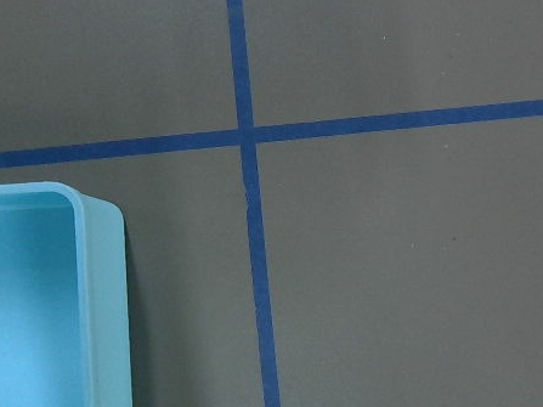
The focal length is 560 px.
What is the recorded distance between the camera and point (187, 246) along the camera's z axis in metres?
0.359

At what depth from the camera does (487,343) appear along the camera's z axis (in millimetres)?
360

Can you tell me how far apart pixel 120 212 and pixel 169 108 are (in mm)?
73

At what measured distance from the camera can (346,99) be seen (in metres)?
0.358

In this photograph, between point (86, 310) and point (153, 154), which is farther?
point (153, 154)

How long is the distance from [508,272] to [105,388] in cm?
25.4

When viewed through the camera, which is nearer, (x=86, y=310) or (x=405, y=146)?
(x=86, y=310)

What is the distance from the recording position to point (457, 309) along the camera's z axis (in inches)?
14.16

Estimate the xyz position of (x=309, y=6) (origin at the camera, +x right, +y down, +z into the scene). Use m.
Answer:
(0.024, -0.125, 0.358)

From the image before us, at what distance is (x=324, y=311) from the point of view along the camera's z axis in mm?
360

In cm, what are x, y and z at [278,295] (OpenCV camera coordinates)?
(0.5, 5.9, 36.0)

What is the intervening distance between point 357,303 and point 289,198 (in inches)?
3.17

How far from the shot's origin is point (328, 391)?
1.182 ft

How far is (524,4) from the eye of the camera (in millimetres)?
357

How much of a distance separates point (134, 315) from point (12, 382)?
0.284ft

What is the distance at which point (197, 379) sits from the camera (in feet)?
1.181

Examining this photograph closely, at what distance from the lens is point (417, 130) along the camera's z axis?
358 mm

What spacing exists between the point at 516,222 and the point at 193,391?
0.235 meters

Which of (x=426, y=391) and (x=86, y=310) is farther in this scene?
(x=426, y=391)

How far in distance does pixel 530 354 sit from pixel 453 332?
0.052m

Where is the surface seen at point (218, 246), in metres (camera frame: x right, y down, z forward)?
(-0.034, 0.027, 0.359)
